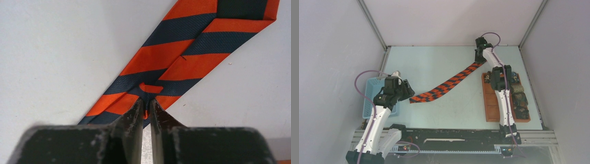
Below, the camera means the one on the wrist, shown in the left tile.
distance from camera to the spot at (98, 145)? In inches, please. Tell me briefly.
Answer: Seen from the camera, the spot at (98, 145) lies at a depth of 1.4 inches.
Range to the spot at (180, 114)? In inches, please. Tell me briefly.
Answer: The camera is separated from the spot at (180, 114) by 6.5 inches.
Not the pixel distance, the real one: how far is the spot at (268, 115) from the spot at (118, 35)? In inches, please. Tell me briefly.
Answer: Going straight from the spot at (268, 115) to the spot at (118, 35) covers 7.3 inches.
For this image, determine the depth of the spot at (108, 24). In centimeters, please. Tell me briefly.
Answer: From the lens, the spot at (108, 24) is about 12.8 centimeters away.
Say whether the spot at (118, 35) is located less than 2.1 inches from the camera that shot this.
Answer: No.
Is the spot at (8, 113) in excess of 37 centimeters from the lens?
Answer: No.
